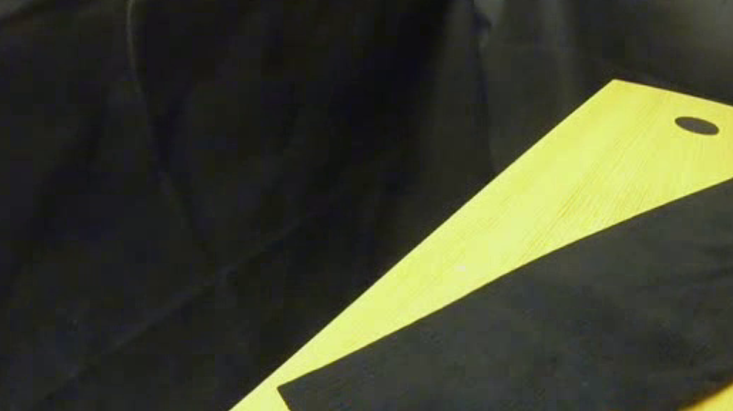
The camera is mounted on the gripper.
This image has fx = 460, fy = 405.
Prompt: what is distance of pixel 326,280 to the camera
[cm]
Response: About 56cm.

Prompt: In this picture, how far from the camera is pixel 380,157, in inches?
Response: It's 24in away.

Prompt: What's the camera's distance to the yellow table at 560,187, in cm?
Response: I'd estimate 29cm.

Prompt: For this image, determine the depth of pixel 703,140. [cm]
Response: Depth: 33cm.

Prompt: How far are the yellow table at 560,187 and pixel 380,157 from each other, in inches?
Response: About 13in apart.

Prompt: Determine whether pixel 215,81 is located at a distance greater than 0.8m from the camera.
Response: No.

